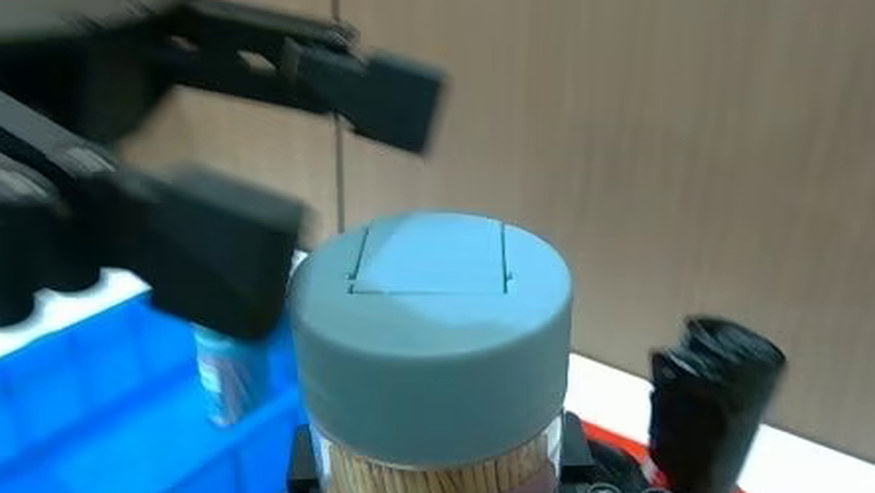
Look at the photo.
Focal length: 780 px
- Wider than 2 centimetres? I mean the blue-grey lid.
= Yes
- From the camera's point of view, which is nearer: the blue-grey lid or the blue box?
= blue-grey lid
